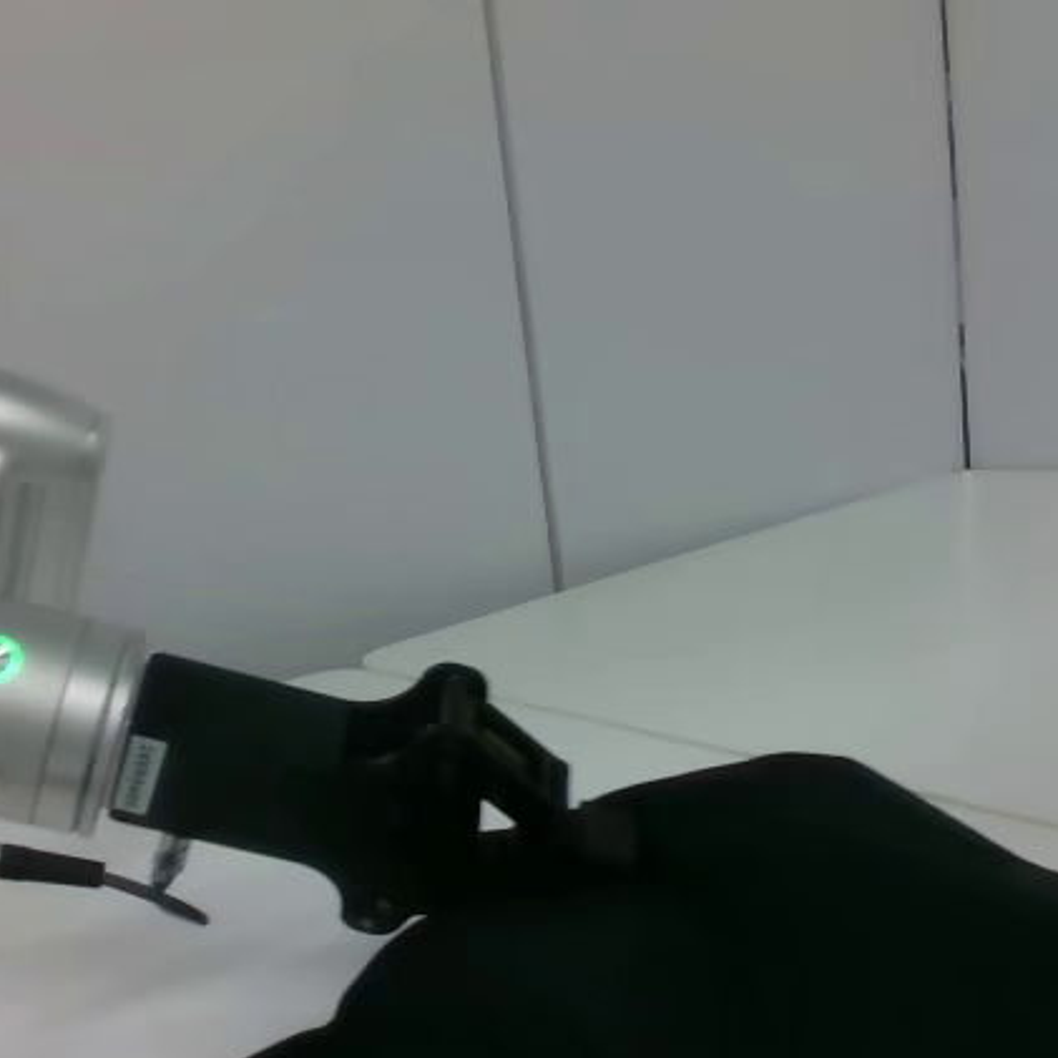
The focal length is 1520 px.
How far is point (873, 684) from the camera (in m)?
0.698
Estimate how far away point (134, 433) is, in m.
0.840
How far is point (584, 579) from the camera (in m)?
1.018
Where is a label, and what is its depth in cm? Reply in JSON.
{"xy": [141, 767], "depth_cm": 39.6}
